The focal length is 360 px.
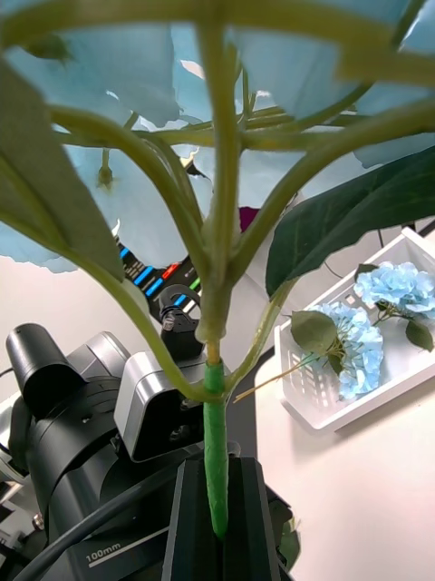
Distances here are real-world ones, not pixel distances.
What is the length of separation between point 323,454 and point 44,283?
2230 millimetres

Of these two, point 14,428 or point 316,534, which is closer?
point 14,428

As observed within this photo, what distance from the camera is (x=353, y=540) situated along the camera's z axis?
1.621 ft

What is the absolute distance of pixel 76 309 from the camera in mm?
2422

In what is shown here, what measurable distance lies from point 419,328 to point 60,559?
679mm

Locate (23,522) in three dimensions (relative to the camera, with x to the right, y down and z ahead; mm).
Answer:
(-1915, 2326, 3553)

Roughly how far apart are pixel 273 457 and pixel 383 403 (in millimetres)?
268

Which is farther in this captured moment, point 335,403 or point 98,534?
point 335,403

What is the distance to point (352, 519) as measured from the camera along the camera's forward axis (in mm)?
517

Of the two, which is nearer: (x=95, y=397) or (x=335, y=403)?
(x=95, y=397)

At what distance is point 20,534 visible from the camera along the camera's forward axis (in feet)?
11.778

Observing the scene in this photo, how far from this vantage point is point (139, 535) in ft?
0.457

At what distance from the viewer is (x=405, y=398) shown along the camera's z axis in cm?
59.2

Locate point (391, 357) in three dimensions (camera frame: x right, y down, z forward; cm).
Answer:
(33.7, 12.3, 66.6)

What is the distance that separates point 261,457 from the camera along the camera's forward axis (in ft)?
2.516

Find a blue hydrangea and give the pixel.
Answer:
[119, 72]

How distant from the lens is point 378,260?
766 millimetres

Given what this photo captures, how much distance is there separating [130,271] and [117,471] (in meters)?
1.693
